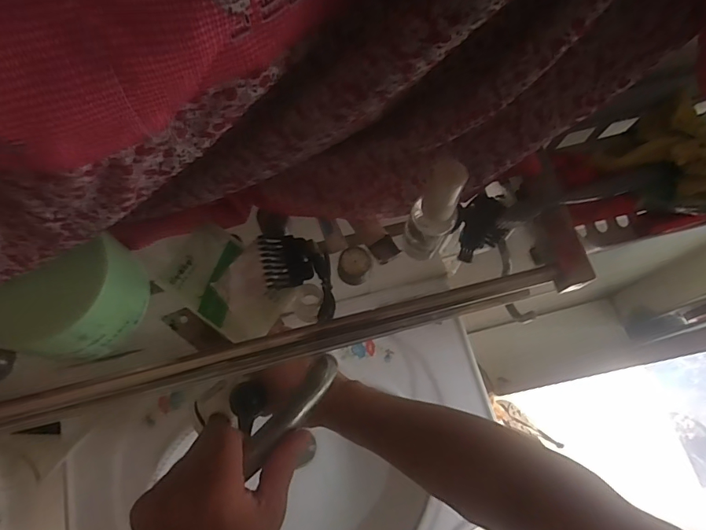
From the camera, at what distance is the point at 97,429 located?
2.035 feet

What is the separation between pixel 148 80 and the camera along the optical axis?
139 mm

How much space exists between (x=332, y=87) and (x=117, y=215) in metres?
0.12

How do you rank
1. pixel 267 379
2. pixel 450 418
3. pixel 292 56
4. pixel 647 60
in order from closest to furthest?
pixel 292 56
pixel 647 60
pixel 450 418
pixel 267 379

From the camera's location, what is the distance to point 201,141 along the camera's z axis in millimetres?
205

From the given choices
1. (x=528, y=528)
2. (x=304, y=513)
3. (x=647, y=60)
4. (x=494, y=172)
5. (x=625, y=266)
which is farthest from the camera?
(x=625, y=266)

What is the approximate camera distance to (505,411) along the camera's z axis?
132.5 cm

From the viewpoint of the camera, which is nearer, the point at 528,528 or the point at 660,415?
the point at 528,528

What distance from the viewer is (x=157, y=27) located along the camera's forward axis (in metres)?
0.12

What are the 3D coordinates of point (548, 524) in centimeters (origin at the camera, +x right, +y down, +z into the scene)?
(15.4, 20.4, 35.2)

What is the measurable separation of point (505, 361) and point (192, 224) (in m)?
1.25

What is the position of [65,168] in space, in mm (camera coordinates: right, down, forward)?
(-110, -37, 171)

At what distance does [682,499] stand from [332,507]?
48.03 inches

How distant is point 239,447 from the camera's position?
30.4cm

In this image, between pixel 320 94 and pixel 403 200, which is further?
pixel 403 200

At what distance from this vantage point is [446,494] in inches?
16.31

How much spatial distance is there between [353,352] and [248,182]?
1.548 ft

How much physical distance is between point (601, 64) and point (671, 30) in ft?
0.10

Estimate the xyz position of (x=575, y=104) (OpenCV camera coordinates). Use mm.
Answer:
(123, -88, 247)

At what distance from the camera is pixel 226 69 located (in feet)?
0.57

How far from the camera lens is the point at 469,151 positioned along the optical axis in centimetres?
28.4

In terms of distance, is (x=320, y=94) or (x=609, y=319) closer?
(x=320, y=94)
